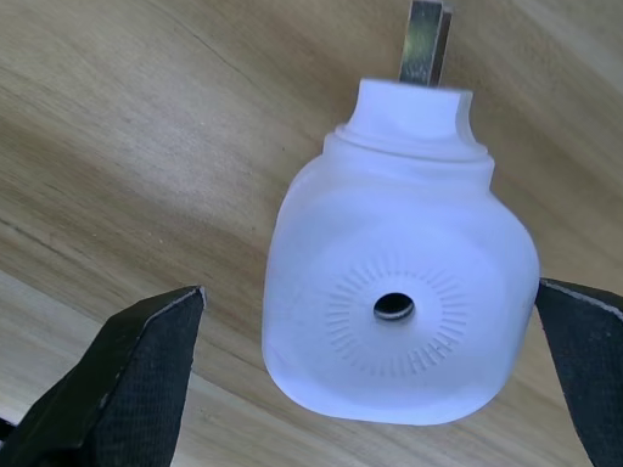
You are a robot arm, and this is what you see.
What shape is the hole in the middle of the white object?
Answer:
Round, slightly oval
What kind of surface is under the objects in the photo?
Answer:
A light brown wood-grain surface
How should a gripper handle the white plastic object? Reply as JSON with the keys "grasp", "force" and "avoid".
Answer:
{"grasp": "close on the two opposite sides of the wide body", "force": "gentle but firm", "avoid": "pulling or pressing on the metal part at the narrow end"}
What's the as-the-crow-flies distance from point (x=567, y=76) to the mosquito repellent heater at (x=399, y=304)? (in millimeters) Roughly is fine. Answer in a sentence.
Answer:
From point (x=567, y=76) to the mosquito repellent heater at (x=399, y=304) it is 62mm.
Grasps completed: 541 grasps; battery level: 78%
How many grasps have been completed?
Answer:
541 grasps
